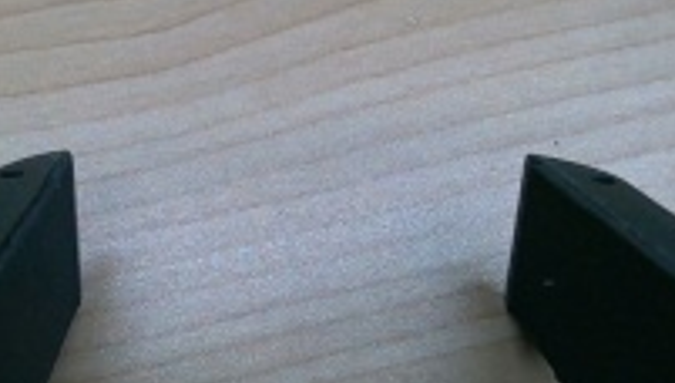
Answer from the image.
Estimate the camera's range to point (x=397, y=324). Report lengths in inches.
4.5 inches

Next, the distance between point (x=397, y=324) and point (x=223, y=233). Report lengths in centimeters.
3.0 centimeters

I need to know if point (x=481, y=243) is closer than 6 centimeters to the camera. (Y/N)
N

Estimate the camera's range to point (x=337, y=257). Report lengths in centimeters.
11.8 centimeters

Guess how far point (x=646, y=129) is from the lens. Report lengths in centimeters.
13.7 centimeters

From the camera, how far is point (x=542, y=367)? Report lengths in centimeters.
11.5 centimeters

